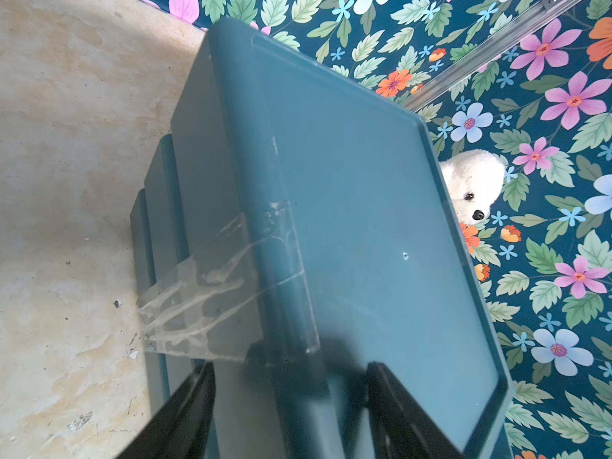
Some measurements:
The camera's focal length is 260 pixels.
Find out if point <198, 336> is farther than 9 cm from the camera Yes.
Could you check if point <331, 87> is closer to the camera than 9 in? Yes.
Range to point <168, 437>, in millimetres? 61 mm.
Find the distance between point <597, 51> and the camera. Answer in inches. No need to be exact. 20 in.
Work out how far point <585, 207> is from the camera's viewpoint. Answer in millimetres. 522 mm.
